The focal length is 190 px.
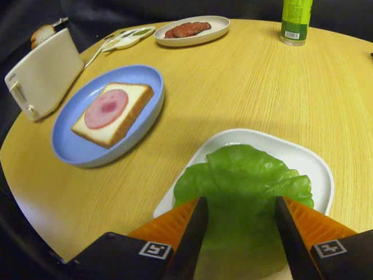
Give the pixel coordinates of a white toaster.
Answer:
(44,74)

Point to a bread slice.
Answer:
(42, 34)

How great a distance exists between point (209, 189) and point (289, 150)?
0.322 ft

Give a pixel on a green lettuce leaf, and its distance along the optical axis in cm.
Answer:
(242, 193), 14.6 cm

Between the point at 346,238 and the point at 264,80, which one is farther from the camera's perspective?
the point at 264,80

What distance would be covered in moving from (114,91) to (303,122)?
11.03 inches

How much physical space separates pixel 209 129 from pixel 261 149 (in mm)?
70

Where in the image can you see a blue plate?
(71,145)

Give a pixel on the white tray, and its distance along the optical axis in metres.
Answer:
[311,162], 0.161 metres

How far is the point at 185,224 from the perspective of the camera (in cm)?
11.0

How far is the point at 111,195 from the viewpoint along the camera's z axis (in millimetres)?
210

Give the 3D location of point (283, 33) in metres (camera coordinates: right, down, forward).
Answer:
(0.189, -0.265, 0.296)

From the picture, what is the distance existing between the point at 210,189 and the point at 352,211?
0.491 ft

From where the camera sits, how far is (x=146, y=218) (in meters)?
0.183

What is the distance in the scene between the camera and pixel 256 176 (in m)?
0.153

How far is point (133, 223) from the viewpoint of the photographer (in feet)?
0.600

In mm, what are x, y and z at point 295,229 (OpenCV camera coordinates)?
(59, 63, 85)

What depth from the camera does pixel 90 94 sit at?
12.08 inches

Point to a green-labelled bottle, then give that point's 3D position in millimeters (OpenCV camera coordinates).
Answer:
(296, 9), at (188, -295, 228)

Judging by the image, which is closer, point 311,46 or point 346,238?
point 346,238

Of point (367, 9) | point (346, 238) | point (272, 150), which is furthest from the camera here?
point (367, 9)

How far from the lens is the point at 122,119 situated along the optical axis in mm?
239

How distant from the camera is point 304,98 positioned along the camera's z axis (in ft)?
0.707
